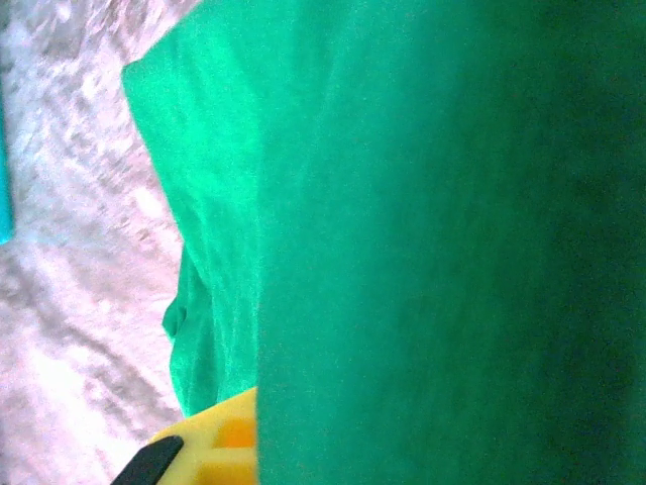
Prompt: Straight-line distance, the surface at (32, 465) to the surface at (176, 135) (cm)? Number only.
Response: 54.1

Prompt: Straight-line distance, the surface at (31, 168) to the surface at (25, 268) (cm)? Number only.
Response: 11.6

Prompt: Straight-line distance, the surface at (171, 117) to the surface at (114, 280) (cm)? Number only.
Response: 18.3

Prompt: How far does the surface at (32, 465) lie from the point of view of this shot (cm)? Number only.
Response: 48.9

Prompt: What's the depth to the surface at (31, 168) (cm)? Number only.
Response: 37.9

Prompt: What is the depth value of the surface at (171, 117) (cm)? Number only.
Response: 17.4

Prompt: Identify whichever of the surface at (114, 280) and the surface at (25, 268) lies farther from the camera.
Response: surface at (25, 268)

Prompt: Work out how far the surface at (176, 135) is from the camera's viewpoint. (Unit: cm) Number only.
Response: 17.6

